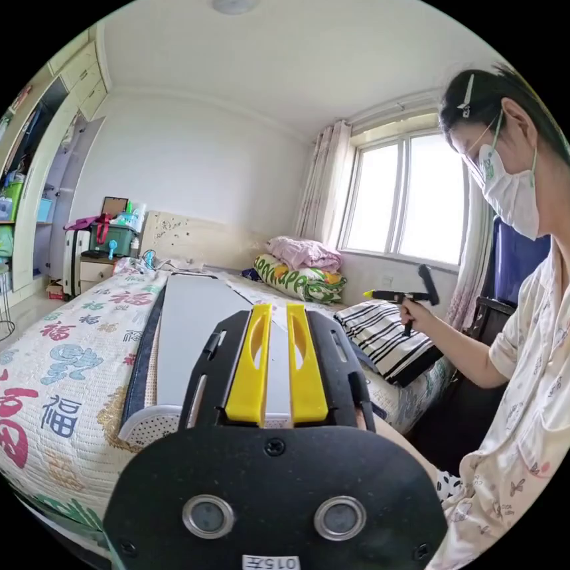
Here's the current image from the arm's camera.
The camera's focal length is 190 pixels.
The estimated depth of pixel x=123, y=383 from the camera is 0.31 m.
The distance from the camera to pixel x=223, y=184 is 2.85 m.
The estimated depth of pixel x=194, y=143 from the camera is 2.44 m.
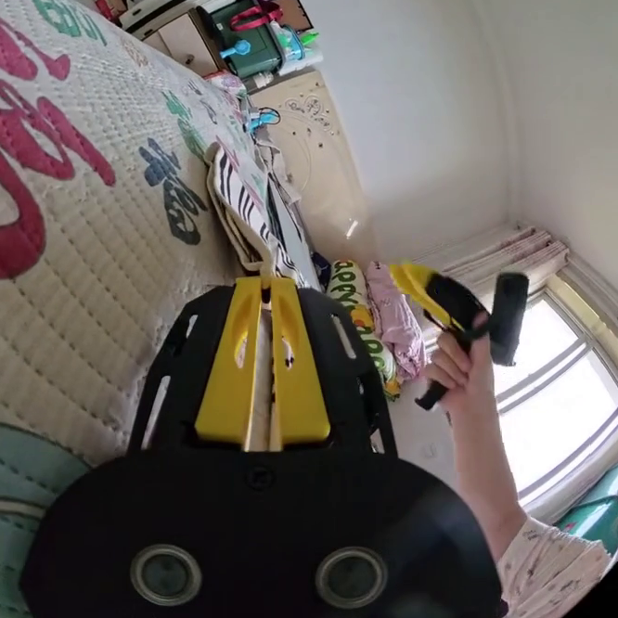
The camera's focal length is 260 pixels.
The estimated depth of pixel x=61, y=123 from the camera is 0.08 m.
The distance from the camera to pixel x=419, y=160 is 2.50 m.
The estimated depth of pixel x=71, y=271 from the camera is 0.09 m.
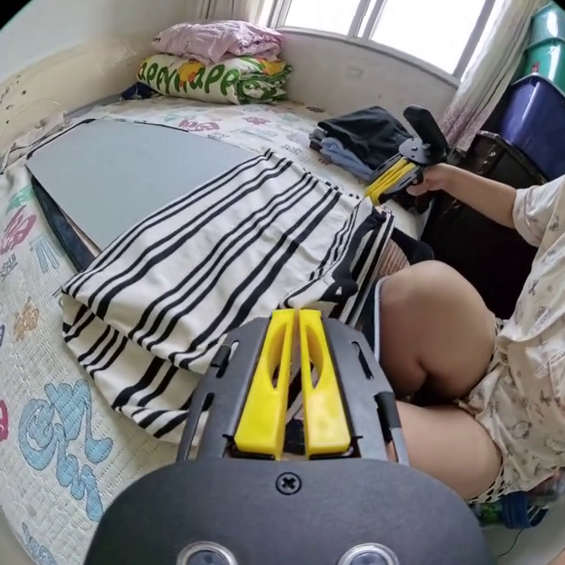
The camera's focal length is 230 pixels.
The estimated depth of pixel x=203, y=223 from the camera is 0.47 m.
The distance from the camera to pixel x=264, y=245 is 0.46 m.
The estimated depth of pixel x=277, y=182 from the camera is 0.62 m.
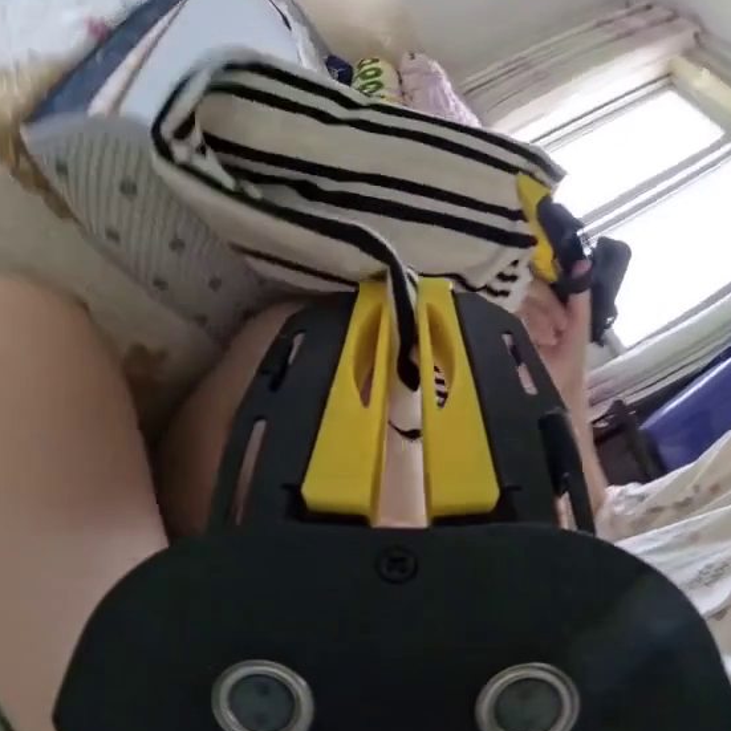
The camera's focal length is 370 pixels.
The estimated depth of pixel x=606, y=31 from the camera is 1.83 m.
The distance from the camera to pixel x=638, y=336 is 1.89 m.
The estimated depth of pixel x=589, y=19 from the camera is 2.04 m.
